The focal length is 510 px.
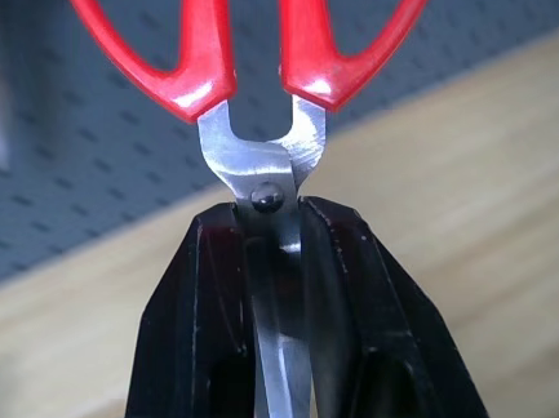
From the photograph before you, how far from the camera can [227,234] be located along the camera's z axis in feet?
0.279

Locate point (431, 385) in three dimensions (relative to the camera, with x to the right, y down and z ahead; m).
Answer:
(0.018, 0.022, 0.066)

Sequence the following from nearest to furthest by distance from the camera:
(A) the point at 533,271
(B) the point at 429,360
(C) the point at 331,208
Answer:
1. (B) the point at 429,360
2. (C) the point at 331,208
3. (A) the point at 533,271

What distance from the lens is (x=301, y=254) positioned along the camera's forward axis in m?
0.100

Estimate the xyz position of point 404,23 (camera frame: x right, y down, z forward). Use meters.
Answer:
(0.025, -0.037, 0.101)

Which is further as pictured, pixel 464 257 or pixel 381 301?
pixel 464 257

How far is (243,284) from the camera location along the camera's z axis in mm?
73

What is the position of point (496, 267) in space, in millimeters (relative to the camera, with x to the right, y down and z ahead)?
(123, 33, 306)

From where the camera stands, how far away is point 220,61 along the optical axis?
0.094 meters

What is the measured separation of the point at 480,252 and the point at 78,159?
23.8 centimetres

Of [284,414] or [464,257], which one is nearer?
[284,414]

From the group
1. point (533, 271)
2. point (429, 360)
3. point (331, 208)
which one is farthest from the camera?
point (533, 271)

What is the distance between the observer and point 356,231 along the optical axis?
0.089m

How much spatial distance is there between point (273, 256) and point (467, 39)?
0.309 metres

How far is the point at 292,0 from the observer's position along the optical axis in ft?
0.310

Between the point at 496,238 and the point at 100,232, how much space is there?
0.798 feet

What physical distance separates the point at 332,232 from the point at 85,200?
244 mm

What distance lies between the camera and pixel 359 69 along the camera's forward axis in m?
0.097

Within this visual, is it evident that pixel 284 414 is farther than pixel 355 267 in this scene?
Yes

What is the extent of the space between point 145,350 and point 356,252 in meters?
0.036

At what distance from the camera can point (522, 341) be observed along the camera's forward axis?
283 millimetres

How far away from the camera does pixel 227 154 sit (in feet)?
0.319
